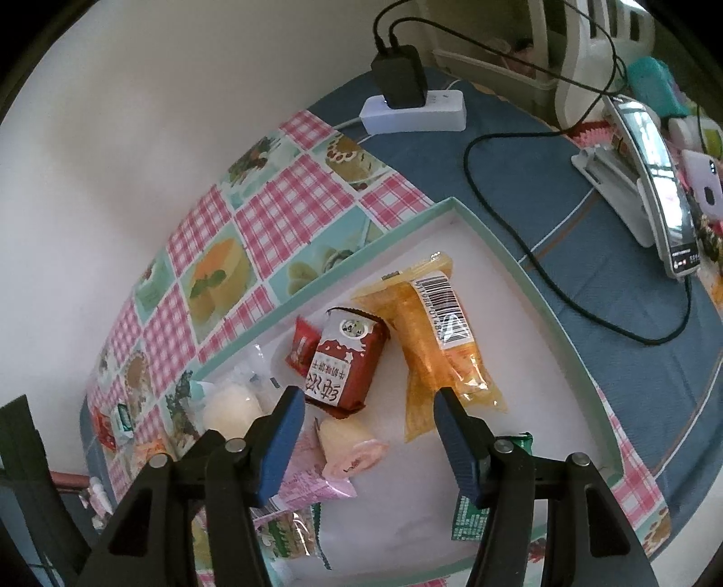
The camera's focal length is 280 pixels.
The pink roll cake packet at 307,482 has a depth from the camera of 16.0 centimeters.
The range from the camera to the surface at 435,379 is 13.7 centimeters.
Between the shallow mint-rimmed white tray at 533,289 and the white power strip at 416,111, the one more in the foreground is the shallow mint-rimmed white tray.
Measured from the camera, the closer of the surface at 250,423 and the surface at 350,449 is the surface at 350,449.
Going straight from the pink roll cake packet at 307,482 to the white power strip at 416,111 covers 33.7 centimeters.
